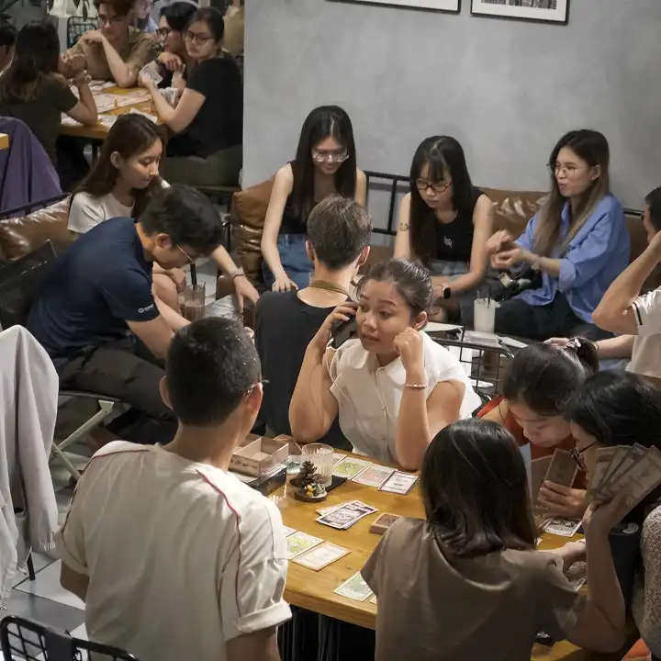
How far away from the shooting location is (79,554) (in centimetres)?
195

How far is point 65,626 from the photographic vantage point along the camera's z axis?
3264mm

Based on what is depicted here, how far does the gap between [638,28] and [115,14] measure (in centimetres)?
399

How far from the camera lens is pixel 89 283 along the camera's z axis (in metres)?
3.80

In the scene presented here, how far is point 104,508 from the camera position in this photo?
1869 millimetres

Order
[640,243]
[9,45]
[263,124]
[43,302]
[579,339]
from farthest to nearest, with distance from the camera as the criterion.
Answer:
1. [9,45]
2. [263,124]
3. [640,243]
4. [43,302]
5. [579,339]

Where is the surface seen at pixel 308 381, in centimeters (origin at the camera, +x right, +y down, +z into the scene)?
(-6, 15, 295)

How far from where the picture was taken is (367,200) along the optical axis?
5527 millimetres

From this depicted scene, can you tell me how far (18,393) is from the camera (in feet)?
10.1

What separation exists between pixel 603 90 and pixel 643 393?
303 centimetres

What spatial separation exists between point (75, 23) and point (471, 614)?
26.1ft

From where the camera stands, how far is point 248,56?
562 centimetres

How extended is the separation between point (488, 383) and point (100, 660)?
88.0 inches

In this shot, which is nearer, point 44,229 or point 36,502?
point 36,502

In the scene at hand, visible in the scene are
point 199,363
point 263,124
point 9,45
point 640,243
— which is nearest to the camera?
point 199,363

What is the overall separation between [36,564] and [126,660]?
2.03 metres

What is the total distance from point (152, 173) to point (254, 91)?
4.35ft

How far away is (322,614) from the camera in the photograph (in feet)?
7.48

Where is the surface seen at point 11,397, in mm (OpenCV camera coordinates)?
(-955, 202, 3055)

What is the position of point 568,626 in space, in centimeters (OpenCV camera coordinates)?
(45, 56, 192)

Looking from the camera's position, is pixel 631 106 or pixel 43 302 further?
pixel 631 106

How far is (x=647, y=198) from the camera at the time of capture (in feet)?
11.7

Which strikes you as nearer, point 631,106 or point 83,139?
point 631,106
